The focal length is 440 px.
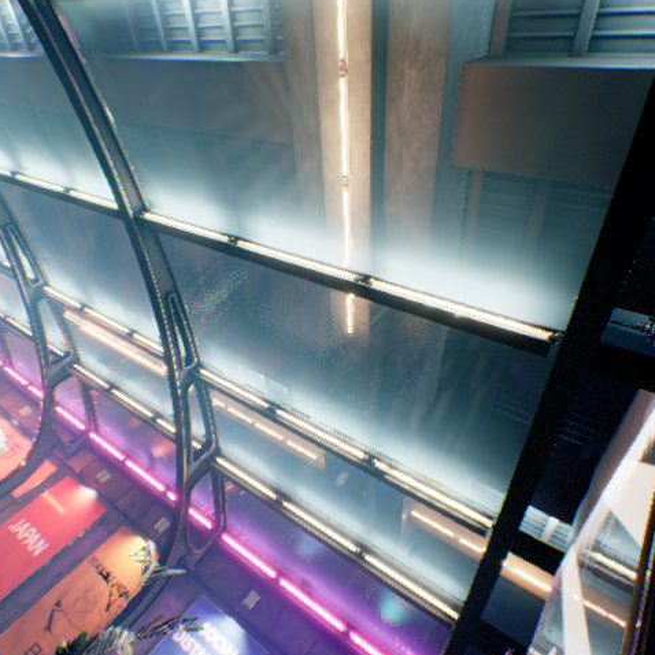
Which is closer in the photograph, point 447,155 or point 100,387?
point 447,155

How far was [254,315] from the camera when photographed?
22.6m

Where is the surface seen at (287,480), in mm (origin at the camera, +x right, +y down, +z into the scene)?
(-3771, 14278, 39367)

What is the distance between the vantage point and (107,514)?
48.0ft

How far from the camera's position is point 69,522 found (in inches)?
562

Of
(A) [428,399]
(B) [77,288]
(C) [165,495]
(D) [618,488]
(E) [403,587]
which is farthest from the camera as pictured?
(B) [77,288]

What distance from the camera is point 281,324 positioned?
21680mm

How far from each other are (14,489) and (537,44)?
20.0 metres

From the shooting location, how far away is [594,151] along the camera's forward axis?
950cm

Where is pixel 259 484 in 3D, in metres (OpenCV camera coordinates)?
(-1.70, 3.95, 10.61)

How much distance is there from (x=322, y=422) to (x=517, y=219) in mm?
11427

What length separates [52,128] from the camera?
84.1 feet

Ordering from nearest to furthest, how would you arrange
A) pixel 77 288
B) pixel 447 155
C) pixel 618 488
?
pixel 618 488, pixel 447 155, pixel 77 288

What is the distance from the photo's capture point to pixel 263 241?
22.0 m

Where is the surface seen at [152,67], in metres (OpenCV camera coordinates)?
(-6.07, -8.88, 16.12)

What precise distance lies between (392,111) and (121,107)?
1278 centimetres

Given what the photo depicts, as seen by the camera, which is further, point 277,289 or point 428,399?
point 277,289

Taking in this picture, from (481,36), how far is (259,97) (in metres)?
6.50

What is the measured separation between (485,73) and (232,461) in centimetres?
1083

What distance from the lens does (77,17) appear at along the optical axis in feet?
62.7

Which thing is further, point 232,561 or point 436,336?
point 436,336

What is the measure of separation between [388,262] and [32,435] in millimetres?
16048

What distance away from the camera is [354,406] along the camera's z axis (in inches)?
646
